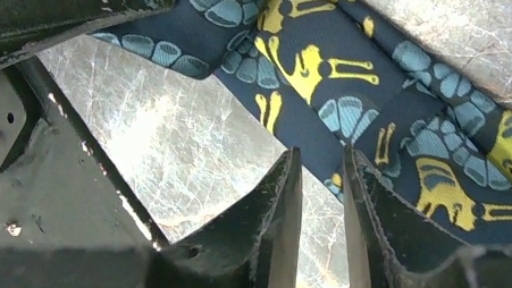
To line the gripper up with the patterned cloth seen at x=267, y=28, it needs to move 0.02m to the left.
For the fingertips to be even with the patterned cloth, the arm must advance 0.06m.
